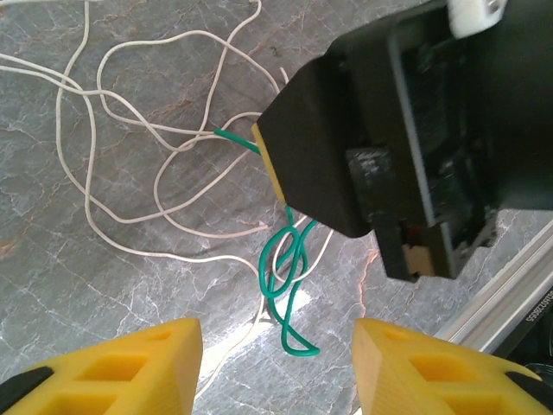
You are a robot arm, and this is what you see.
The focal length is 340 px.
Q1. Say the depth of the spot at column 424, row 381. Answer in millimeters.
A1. 61 millimeters from the camera.

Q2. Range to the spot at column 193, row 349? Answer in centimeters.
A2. Estimated at 8.8 centimeters.

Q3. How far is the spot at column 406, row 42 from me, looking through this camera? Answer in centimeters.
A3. 6.4 centimeters, roughly.

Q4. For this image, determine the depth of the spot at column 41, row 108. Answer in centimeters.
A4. Roughly 16.2 centimeters from the viewpoint.

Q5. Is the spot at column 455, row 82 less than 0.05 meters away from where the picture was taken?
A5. No

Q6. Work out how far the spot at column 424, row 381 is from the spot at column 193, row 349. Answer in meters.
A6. Estimated: 0.055 meters.

